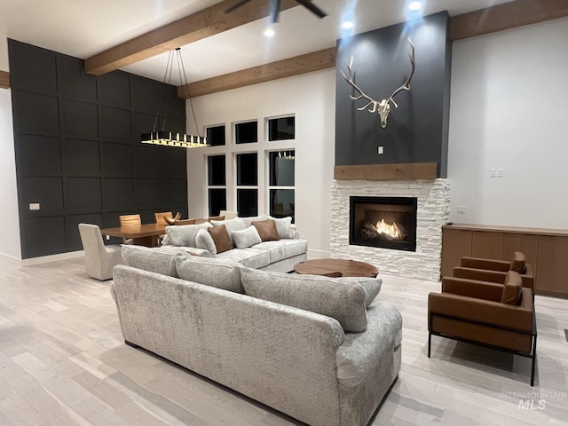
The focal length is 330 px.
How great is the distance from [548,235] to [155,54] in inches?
253

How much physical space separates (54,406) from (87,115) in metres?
5.95

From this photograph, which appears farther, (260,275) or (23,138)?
(23,138)

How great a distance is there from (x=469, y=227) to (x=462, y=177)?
0.88 meters

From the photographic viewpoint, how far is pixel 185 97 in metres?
8.34

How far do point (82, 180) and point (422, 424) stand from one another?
6.94 m

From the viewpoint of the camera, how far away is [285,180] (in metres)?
7.32

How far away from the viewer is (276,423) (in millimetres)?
2049

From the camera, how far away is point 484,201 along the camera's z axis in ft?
16.6

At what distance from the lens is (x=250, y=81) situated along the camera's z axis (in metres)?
7.14

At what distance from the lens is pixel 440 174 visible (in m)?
4.95

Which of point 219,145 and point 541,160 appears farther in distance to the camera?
point 219,145

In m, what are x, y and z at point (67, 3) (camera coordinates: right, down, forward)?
(-2.87, -2.77, 4.40)

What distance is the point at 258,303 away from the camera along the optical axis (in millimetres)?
2047

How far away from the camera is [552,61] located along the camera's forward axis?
452cm

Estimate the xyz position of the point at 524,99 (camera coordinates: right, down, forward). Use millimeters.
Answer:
(3430, -1611, 4719)

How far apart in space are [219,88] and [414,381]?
23.2 feet

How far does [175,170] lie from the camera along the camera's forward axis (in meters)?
8.38

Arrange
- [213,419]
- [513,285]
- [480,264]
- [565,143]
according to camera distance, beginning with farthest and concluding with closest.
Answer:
[565,143], [480,264], [513,285], [213,419]

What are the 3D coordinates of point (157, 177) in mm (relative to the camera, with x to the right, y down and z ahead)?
(-3043, -844, 7977)

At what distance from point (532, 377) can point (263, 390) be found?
6.45 feet

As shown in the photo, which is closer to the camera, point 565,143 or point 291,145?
point 565,143

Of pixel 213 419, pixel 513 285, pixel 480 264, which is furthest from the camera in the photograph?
pixel 480 264
